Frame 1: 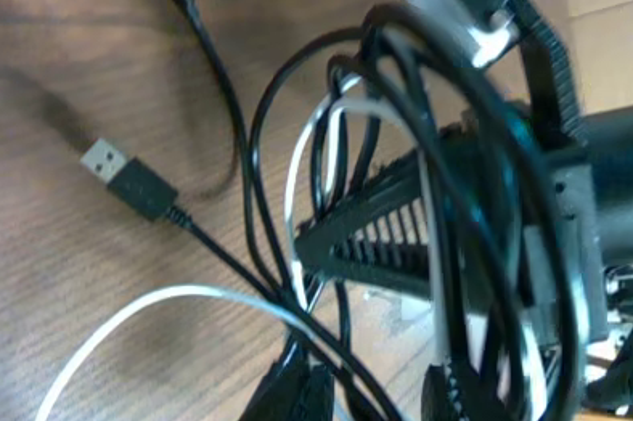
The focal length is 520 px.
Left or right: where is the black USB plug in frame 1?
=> Left
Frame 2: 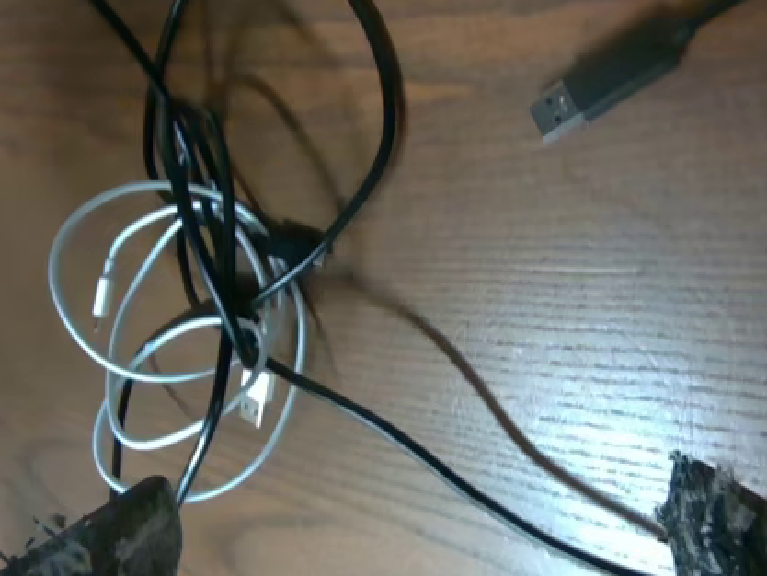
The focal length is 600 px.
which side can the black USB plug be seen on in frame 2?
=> Right
